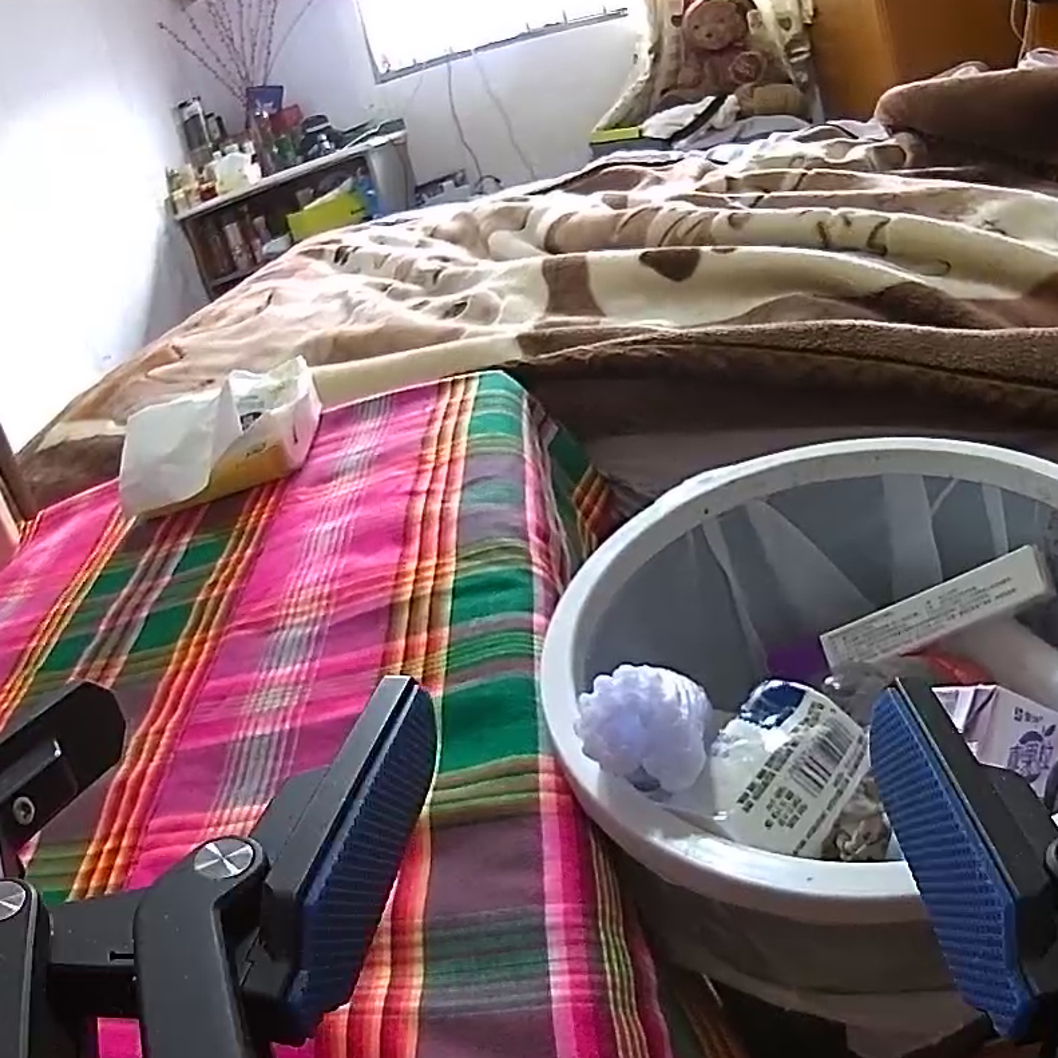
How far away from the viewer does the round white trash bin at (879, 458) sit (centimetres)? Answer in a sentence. The distance between the lens and the round white trash bin at (879, 458) is 37.5 centimetres.
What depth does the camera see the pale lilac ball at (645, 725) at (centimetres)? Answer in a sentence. Measured from the camera, the pale lilac ball at (645, 725) is 21.9 centimetres away.
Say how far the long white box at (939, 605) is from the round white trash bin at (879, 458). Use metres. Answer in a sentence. Between the long white box at (939, 605) and the round white trash bin at (879, 458), the distance is 0.079 metres.
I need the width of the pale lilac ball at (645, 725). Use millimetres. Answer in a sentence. The width across the pale lilac ball at (645, 725) works out to 38 millimetres.
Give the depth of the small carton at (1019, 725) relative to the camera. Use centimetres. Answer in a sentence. From the lens, the small carton at (1019, 725) is about 24.9 centimetres away.
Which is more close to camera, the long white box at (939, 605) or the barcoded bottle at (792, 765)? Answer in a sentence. Between the long white box at (939, 605) and the barcoded bottle at (792, 765), the one that comes first in depth is the barcoded bottle.
